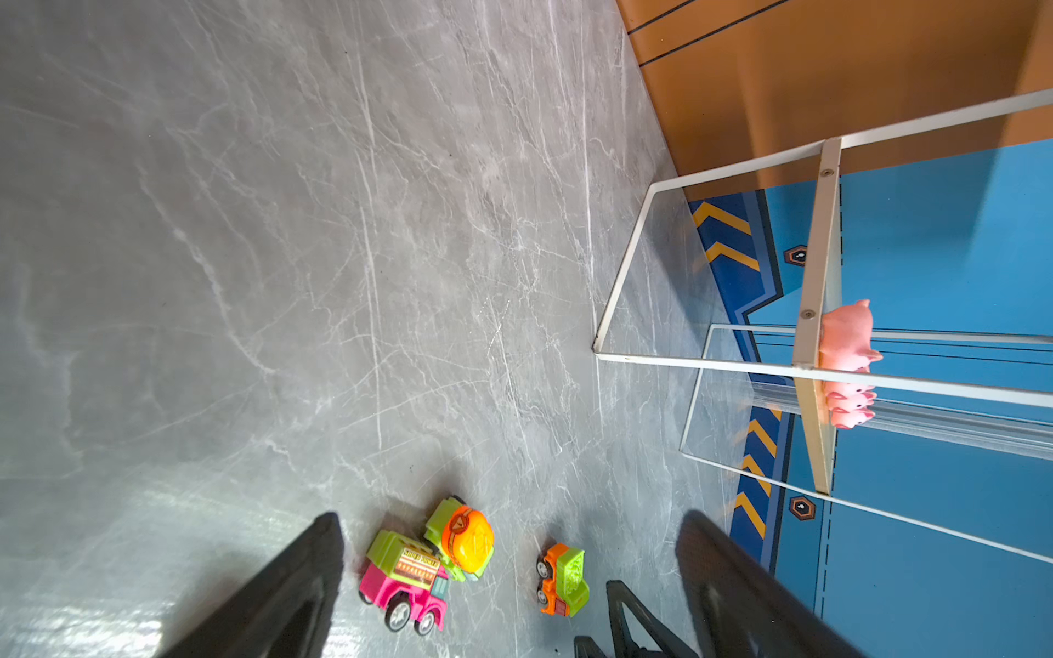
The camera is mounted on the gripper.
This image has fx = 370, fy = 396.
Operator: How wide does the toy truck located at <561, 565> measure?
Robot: 0.033 m
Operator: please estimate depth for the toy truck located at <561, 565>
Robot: 0.285 m
